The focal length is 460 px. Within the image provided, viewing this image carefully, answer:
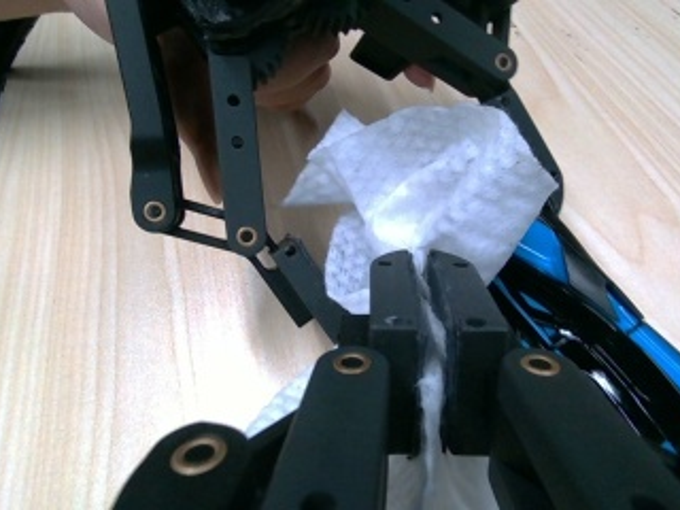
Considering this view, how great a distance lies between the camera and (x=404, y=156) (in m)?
0.103

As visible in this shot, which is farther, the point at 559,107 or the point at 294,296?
the point at 559,107

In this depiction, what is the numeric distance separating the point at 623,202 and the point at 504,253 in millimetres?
91

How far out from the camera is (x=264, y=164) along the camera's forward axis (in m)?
0.197

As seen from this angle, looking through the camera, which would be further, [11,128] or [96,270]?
[11,128]

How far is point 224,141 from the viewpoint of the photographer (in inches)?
4.52

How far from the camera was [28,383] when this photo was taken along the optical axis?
0.154 m

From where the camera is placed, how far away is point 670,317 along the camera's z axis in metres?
0.136

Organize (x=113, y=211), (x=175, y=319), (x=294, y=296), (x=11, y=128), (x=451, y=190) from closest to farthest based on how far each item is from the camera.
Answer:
1. (x=451, y=190)
2. (x=294, y=296)
3. (x=175, y=319)
4. (x=113, y=211)
5. (x=11, y=128)

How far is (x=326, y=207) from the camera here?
7.07 inches

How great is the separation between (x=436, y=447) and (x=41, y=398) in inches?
5.23

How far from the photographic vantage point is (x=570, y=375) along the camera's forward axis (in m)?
0.062

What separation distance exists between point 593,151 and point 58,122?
24.5 centimetres

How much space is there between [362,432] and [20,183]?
0.216m

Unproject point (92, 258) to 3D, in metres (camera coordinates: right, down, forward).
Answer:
(-0.093, 0.001, 0.181)

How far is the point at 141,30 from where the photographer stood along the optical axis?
10.8cm

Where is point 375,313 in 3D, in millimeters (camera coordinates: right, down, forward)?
(6, 10, 76)
